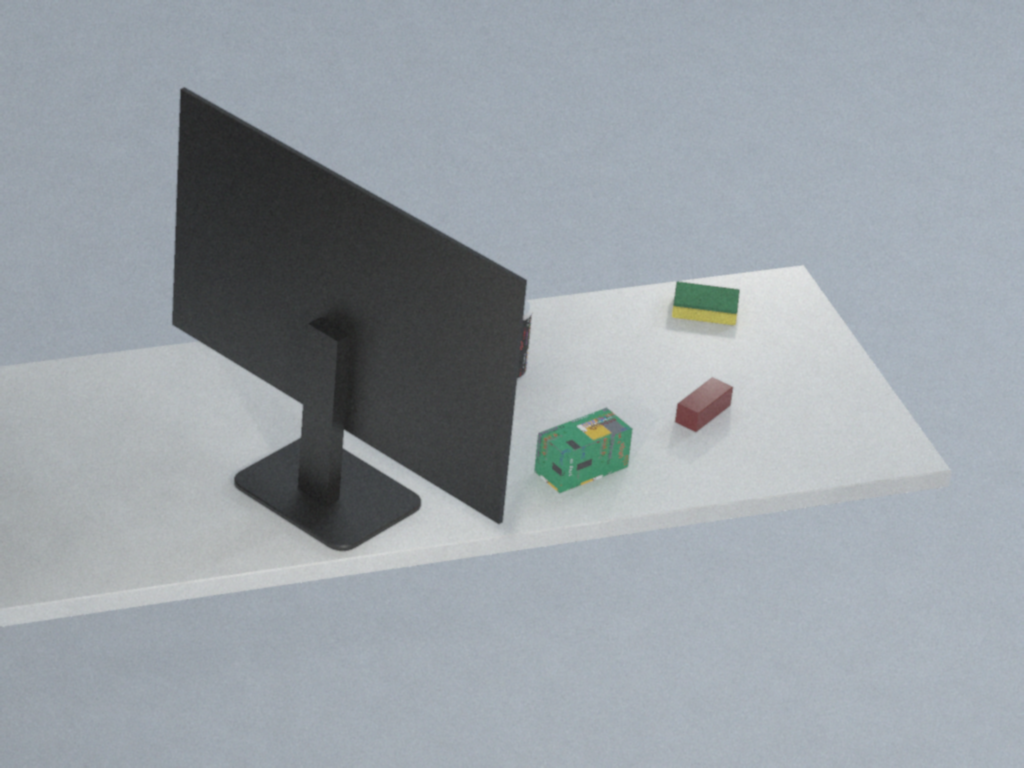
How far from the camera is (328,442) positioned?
196.27 inches

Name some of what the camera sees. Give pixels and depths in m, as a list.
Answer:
- monitor (344, 329): 4.912 m
- sponge (706, 303): 5.496 m

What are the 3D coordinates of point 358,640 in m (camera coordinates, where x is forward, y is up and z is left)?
(5.986, -0.410, 0.245)

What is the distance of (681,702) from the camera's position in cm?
592.5

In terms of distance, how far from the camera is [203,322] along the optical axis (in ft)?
16.782

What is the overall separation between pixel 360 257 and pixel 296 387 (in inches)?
10.86

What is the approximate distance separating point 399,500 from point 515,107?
2.435 meters

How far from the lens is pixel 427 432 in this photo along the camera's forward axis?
16.004 ft

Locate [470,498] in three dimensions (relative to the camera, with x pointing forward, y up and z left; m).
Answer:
(4.870, -0.149, 0.054)

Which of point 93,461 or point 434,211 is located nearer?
point 93,461

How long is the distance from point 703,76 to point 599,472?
2525mm

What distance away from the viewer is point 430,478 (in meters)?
4.911

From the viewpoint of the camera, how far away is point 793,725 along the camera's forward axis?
19.358ft

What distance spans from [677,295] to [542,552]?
84.0cm

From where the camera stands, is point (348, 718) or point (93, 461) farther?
point (348, 718)

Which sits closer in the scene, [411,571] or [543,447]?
[543,447]

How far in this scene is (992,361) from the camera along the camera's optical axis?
6792mm

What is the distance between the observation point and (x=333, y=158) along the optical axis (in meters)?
7.181
